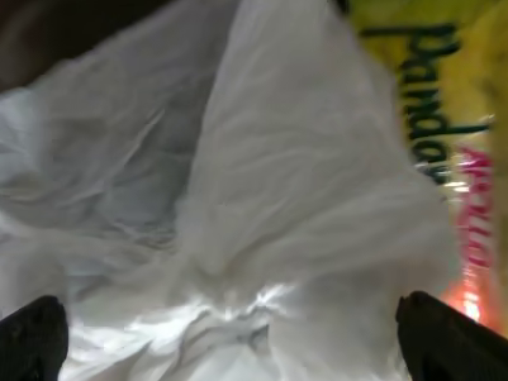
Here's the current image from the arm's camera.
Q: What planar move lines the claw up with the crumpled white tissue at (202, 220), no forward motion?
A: left: 0.5 centimetres, up: 2.0 centimetres
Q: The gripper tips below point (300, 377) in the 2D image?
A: no
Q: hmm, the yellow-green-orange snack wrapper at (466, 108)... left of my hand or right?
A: right
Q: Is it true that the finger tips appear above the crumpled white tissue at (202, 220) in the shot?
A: no
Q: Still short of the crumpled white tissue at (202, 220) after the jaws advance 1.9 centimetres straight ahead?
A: no
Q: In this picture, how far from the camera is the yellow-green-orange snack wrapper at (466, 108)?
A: approximately 9.6 centimetres
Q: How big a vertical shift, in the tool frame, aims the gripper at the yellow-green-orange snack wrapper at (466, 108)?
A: up: 4.3 centimetres
